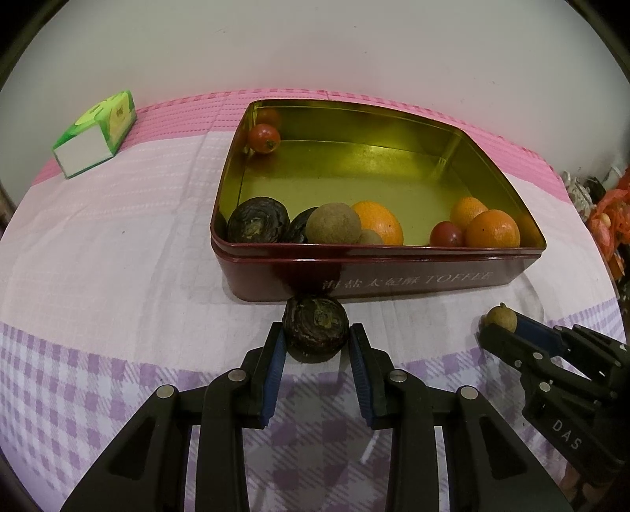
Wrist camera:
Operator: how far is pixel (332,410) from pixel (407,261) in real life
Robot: 84 mm
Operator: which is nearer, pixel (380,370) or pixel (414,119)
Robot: Pixel (380,370)
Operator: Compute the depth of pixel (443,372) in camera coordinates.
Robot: 122 mm
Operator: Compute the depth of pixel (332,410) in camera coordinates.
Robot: 108 mm
